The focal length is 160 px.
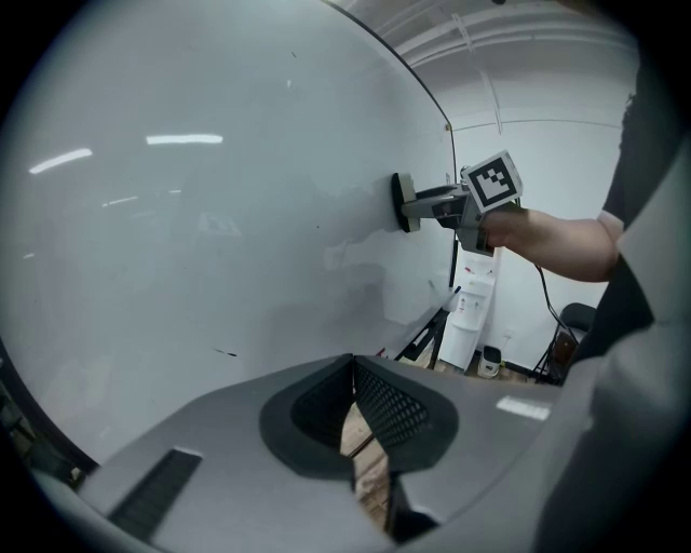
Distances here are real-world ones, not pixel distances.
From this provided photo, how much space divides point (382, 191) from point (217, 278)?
0.285m

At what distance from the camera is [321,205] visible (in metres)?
0.199

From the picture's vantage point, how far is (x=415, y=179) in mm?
355

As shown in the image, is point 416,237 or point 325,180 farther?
point 416,237

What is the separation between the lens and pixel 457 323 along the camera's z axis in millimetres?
1203

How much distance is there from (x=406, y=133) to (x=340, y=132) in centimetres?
22.8

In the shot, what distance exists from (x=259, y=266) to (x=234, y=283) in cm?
3.1

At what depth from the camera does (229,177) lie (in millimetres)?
122

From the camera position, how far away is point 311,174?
180 mm

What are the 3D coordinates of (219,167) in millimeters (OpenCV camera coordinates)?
(-119, -101, 113)

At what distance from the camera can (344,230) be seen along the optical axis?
23.4 centimetres

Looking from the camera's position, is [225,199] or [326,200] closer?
[225,199]

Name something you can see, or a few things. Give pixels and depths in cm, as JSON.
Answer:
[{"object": "tiny dark dash", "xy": [228, 353], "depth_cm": 14.9}, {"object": "eraser", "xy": [400, 201], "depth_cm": 27.9}]

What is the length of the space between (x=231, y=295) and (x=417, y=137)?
0.533 m

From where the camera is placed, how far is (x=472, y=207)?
19.4 cm

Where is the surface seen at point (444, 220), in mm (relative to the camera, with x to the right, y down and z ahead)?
(182, -102, 270)

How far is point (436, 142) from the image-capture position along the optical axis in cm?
43.5

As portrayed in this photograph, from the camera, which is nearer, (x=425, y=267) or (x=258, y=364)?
(x=258, y=364)
